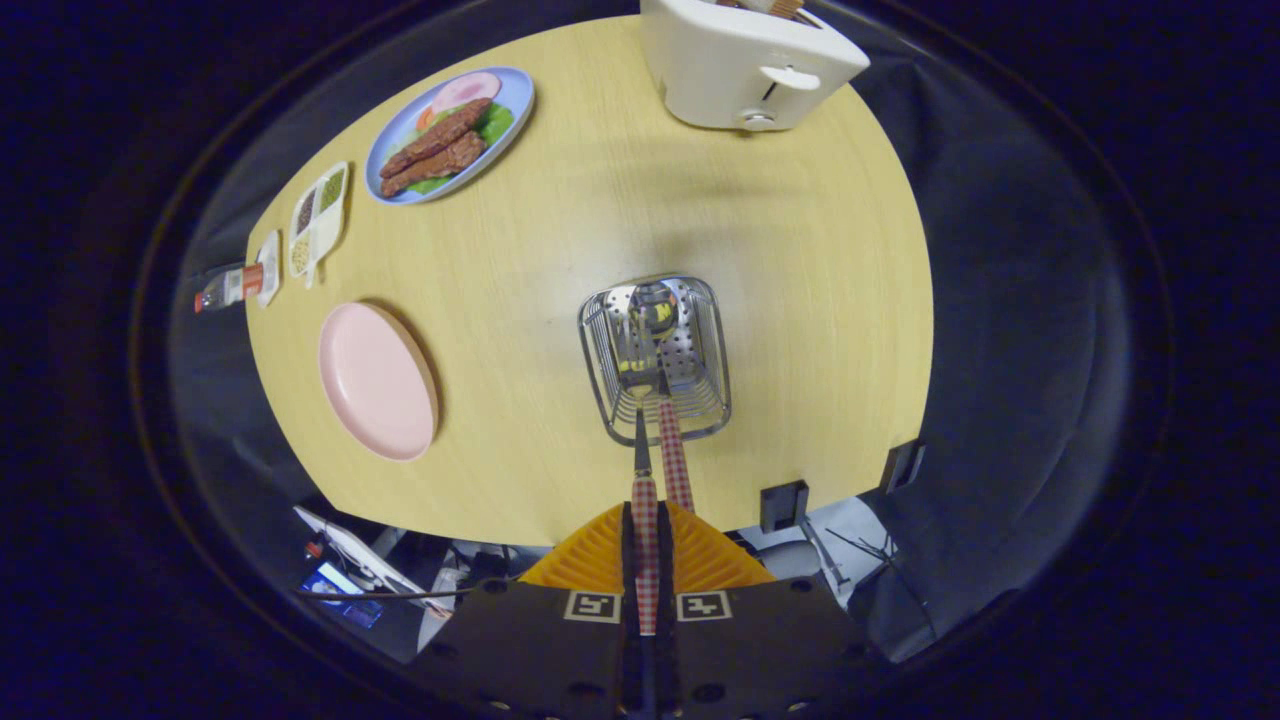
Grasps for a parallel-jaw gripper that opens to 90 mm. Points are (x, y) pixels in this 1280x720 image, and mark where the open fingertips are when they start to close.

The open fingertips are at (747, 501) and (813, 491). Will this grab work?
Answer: Yes

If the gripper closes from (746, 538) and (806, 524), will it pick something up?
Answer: No

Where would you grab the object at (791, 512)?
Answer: [[751, 520], [811, 486]]

